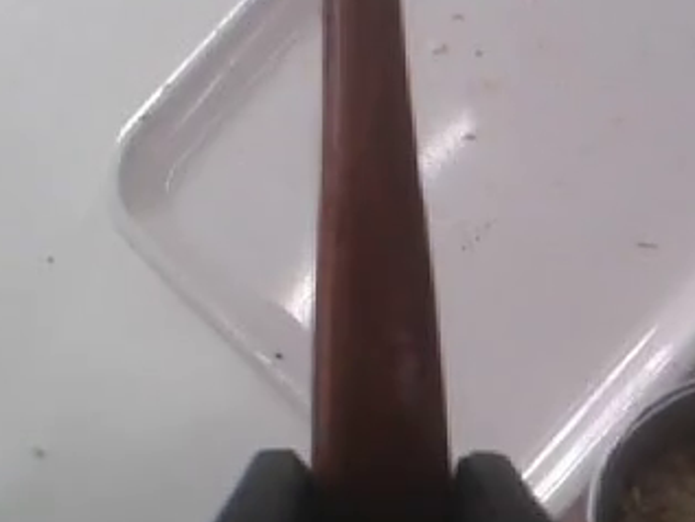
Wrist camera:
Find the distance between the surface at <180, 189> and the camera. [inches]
15.3
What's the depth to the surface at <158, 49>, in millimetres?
416
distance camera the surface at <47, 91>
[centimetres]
42.4
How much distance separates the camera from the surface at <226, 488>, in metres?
0.347
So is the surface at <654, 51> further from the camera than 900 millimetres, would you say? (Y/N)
N
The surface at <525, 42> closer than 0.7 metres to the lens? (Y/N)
Y
